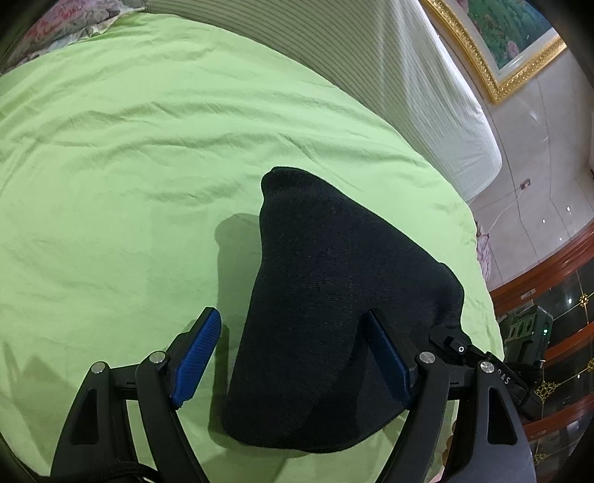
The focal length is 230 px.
From the camera's point of view, is the striped headboard at (390, 74) more than 80 centimetres away? Reply YES or NO.
NO
From the camera's point of view, is point (172, 104) more than 8 centimetres away? Reply YES or NO.
YES
From the camera's point of view, is point (235, 283) more than 9.3 centimetres away? Reply YES or NO.
YES
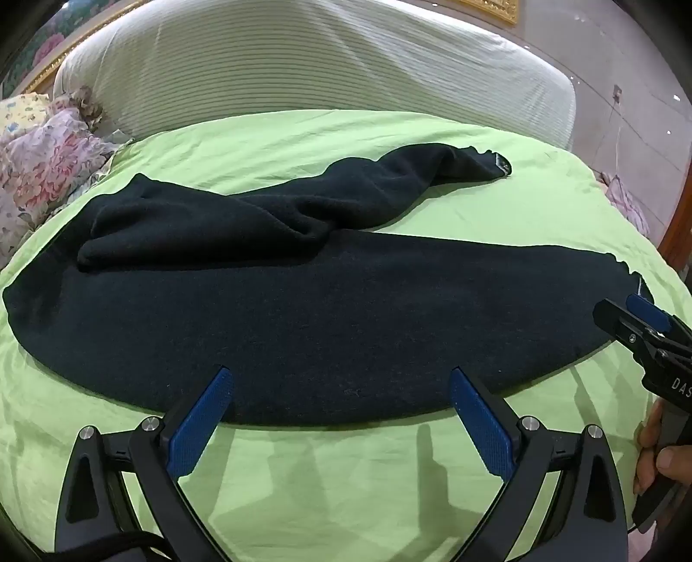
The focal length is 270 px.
From the camera's point of view, is point (268, 130) more than 20 centimetres away? Reply YES or NO.
YES
From the camera's point of view, is point (323, 152) more than 21 centimetres away? Reply YES or NO.
YES
From the camera's point of view, is point (496, 175) more than 71 centimetres away? Reply YES or NO.
NO
